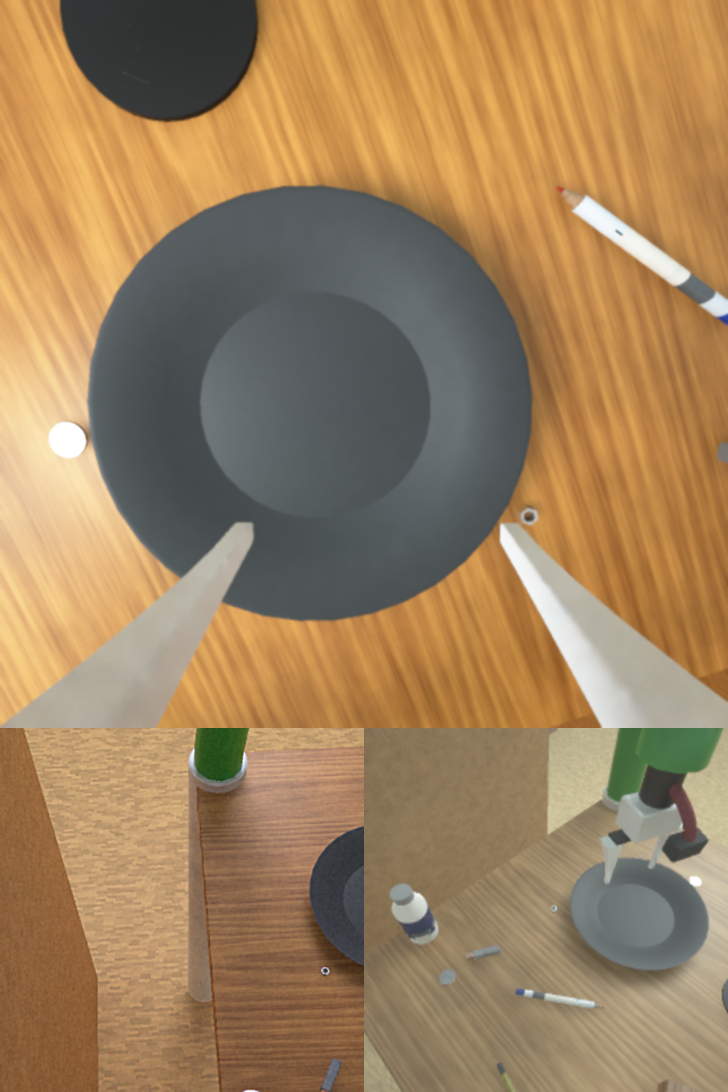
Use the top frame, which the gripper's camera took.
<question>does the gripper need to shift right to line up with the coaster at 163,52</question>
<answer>no</answer>
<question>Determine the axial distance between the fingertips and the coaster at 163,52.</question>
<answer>approximately 0.100 meters</answer>
